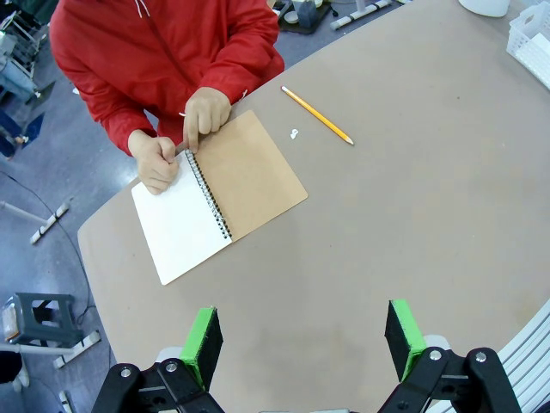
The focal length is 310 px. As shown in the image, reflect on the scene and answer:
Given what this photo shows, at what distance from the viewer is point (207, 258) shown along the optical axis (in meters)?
0.477

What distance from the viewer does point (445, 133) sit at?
434 millimetres

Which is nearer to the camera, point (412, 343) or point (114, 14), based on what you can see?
point (412, 343)

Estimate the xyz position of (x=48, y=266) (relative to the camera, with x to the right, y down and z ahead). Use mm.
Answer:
(-1538, 385, 1717)

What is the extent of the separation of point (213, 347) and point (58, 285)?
2.087 metres

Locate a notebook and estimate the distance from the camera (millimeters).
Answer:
[219,194], 510 millimeters

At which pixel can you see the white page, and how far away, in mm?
(176, 228), 509 mm

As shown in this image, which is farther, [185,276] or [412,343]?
[185,276]

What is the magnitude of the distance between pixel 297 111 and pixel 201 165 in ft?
0.636

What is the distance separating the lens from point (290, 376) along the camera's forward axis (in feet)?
1.271

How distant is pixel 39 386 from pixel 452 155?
2.520m

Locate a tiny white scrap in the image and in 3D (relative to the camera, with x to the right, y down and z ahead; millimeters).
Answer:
(294,133), at (35, -127, 508)

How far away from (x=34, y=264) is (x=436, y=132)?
2.459 metres

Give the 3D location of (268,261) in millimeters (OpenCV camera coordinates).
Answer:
(-7, 75, 451)

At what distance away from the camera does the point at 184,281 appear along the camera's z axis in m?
0.477

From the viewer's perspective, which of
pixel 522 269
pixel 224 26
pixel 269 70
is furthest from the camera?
pixel 269 70

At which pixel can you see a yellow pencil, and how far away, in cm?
[316,114], 50.1 cm

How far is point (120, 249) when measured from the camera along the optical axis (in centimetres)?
53.5

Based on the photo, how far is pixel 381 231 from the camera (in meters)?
0.418

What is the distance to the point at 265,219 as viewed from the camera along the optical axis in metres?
0.473

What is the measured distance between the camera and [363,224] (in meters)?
0.429
